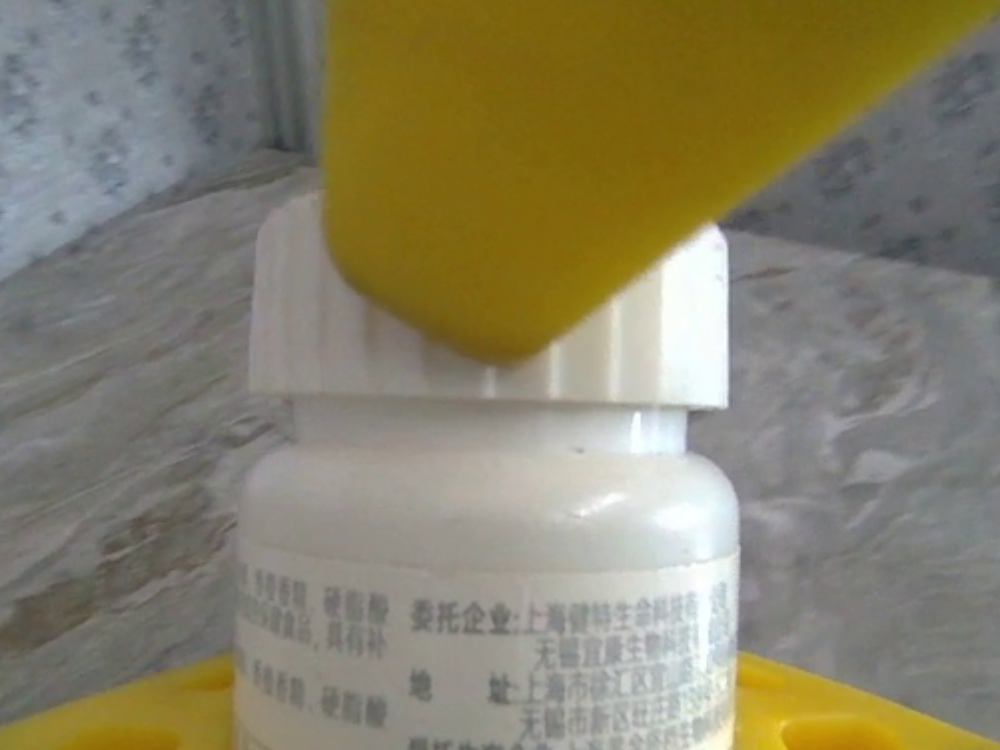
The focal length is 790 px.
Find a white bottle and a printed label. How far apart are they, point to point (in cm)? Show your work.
White bottle: pixel (486, 641), depth ~ 5.0 cm
Printed label: pixel (442, 721), depth ~ 5.0 cm
Offset in the image plane ~ 0.6 cm
Depth offset = 5.0 - 5.0 = 0.0 cm
Distance = sqrt(offset in the image plane**2 + depth offset**2) = sqrt(0.6**2 + 0.0**2) = 0.6 cm
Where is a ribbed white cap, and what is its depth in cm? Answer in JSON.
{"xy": [649, 350], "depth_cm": 5.6}
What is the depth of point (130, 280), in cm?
49.9
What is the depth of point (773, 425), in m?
0.388
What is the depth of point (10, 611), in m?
0.295
